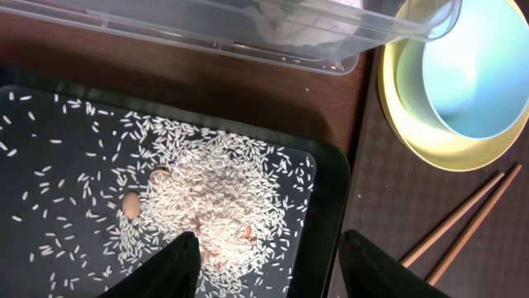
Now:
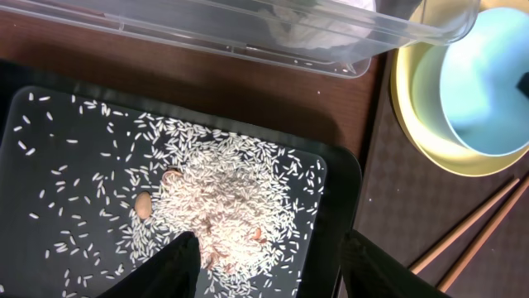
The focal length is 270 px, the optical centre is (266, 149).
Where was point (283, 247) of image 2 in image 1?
[273, 245]
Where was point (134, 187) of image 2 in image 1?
[121, 187]
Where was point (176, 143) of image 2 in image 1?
[164, 142]
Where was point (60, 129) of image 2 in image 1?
[43, 129]
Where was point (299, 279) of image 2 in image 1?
[290, 276]
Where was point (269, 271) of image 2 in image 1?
[259, 268]
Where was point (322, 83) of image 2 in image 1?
[310, 80]
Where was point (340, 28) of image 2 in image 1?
[327, 25]
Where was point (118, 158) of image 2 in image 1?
[104, 158]
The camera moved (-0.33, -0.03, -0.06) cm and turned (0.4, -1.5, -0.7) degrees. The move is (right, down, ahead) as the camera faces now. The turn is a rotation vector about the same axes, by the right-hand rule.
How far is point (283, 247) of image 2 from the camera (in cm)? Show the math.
Match in image 1: (273, 245)
Lens distortion: small
Without the rotation = (273, 245) rotated by (-0.4, 1.5, 0.7) degrees = (279, 247)
Parallax in x = 279 - 283 = -4 px, too small to triangulate
Depth by eye ≈ 23.7 cm
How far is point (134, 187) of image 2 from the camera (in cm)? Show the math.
Match in image 1: (121, 187)
Lens distortion: small
Without the rotation = (121, 187) rotated by (-0.4, 1.5, 0.7) degrees = (129, 187)
Parallax in x = 129 - 134 = -5 px, too small to triangulate
Depth by eye ≈ 20.6 cm
